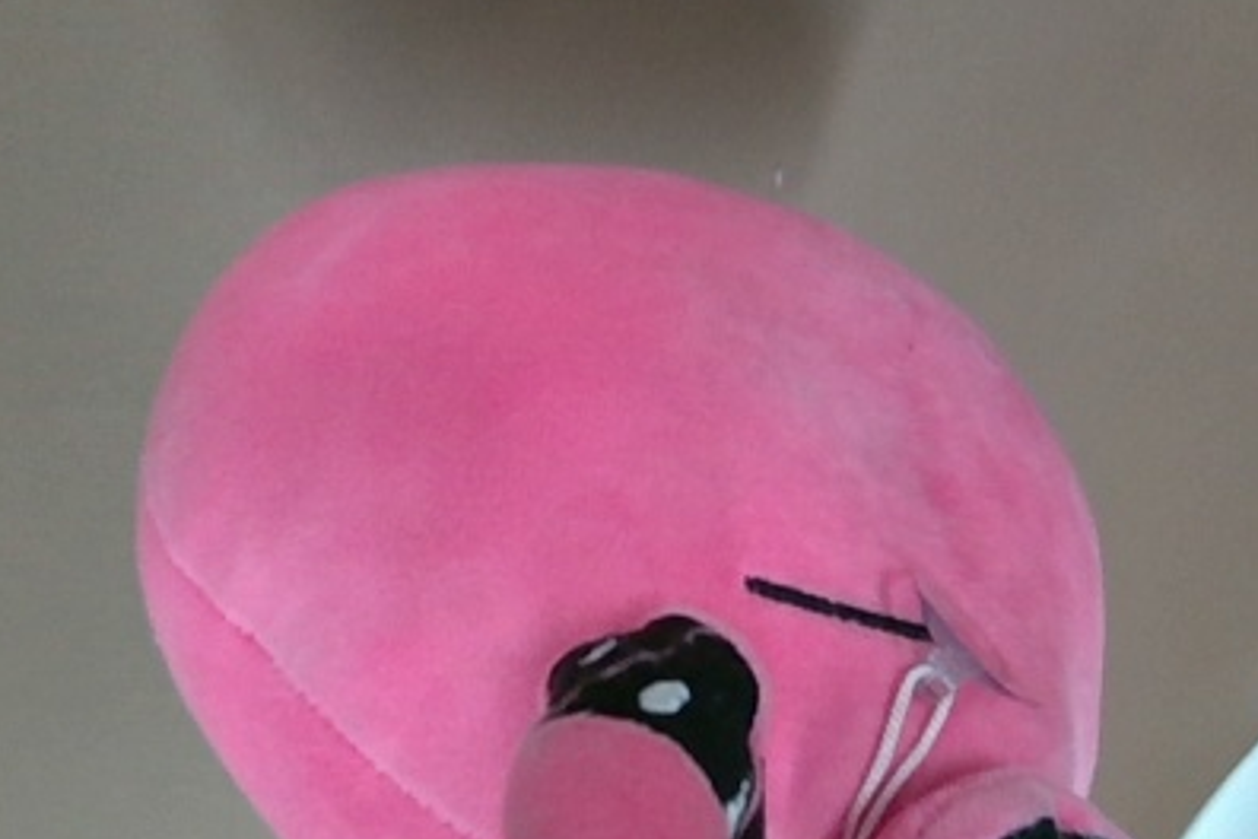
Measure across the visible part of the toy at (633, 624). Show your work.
Physical size ≈ 14.4 cm
Opposite edges: (204, 728), (1088, 515)
Apparent size = √((1088 − 204)² + (728 − 515)²) = 909 px
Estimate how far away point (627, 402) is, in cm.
18.4
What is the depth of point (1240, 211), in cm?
49.5
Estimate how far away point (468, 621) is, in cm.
16.6
